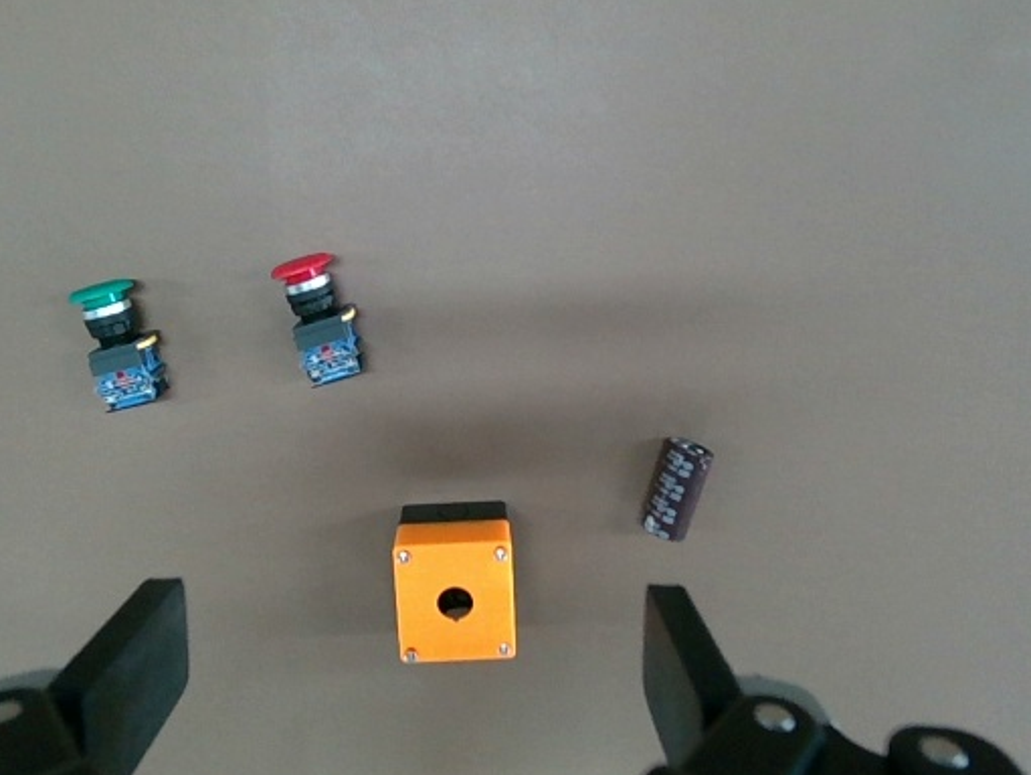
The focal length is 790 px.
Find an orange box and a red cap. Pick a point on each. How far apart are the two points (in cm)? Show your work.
Orange box: pixel (453, 549), depth ~ 47.4 cm
Red cap: pixel (310, 266), depth ~ 47.2 cm
Gap in the image plane ~ 19.2 cm
Depth gap = 47.4 - 47.2 = 0.2 cm
Total distance = sqrt(gap in the image plane**2 + depth gap**2) = sqrt(19.2**2 + 0.2**2) = 19.2 cm
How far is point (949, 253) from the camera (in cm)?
50.4
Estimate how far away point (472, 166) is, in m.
0.491
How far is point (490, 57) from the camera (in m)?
0.479
